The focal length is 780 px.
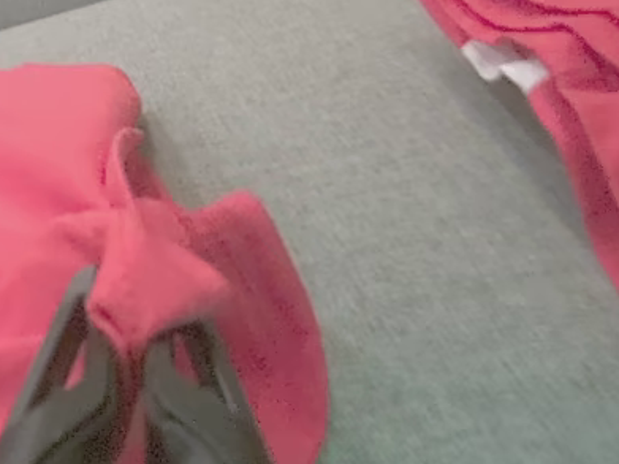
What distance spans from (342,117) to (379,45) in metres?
0.05

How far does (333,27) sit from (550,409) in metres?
0.18

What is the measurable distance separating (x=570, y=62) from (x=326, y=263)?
0.236ft

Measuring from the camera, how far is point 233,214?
0.535ft

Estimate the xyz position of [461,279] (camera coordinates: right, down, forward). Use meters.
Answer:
(0.035, 0.011, 0.199)

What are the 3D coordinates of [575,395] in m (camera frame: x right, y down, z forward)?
(0.052, 0.033, 0.175)

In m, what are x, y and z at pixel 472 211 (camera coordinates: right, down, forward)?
(0.040, -0.005, 0.216)

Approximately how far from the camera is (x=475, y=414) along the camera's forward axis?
172 mm

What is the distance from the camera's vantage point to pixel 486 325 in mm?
189

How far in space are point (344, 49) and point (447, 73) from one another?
0.04 metres

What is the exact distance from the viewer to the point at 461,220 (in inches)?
8.44

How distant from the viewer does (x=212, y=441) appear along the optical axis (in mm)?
75

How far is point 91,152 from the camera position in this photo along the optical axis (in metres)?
0.19

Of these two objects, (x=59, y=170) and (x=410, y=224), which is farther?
(x=410, y=224)

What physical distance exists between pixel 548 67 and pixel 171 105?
0.402 feet

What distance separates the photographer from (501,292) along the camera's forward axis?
0.20m

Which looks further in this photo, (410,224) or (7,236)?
(410,224)

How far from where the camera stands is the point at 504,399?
6.85 inches

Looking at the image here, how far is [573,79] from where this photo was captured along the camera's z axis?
0.19 meters

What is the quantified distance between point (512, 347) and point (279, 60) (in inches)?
5.74
